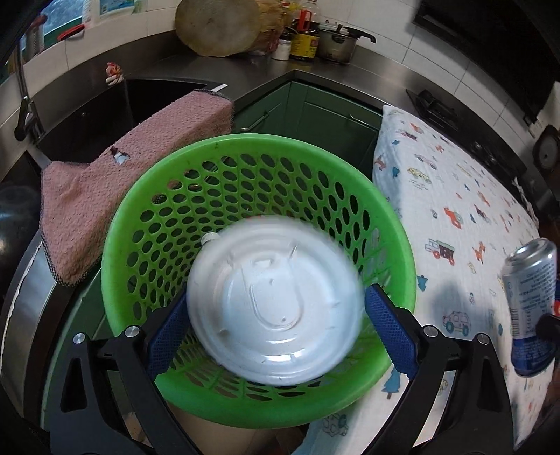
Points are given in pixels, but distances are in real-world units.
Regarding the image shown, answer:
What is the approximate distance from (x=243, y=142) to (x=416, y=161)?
285 mm

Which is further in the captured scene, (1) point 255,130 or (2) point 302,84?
(2) point 302,84

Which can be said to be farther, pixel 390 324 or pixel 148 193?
pixel 148 193

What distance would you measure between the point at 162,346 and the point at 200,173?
19.4cm

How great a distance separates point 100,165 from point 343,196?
1.025 ft

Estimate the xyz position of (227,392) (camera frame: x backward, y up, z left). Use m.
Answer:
(-0.111, -0.114, 0.037)

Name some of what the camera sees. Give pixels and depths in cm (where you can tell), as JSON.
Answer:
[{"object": "pink towel", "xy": [122, 175], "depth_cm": 19.9}, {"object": "white plastic lid", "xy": [274, 301], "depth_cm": 10.9}, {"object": "green mesh basket", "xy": [244, 154]}]

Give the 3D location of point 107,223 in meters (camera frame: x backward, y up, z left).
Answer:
(-0.178, 0.003, 0.189)

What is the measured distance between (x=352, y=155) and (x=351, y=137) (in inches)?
2.87

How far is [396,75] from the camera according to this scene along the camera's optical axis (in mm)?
779

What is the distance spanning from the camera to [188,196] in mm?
229

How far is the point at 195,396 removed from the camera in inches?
3.63

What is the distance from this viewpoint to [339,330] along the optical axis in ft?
0.34

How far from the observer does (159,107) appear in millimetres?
439

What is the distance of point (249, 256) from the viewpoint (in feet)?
0.39

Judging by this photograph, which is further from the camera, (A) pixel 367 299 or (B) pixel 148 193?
(B) pixel 148 193

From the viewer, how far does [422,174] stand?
0.939 ft

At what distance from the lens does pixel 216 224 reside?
30.1 centimetres
